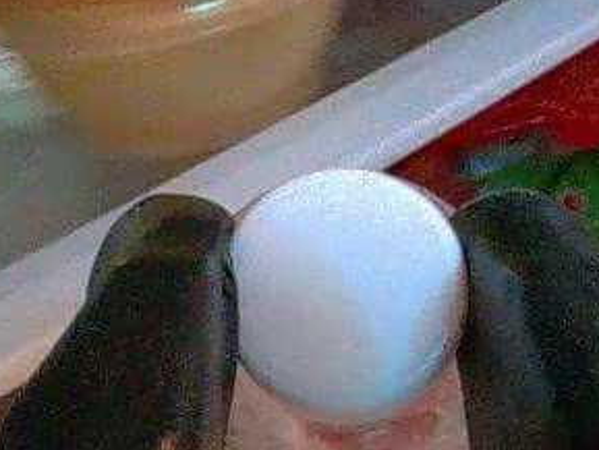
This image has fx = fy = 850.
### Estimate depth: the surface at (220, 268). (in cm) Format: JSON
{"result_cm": 8.5}

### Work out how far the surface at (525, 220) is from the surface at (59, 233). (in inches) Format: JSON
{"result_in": 6.4}

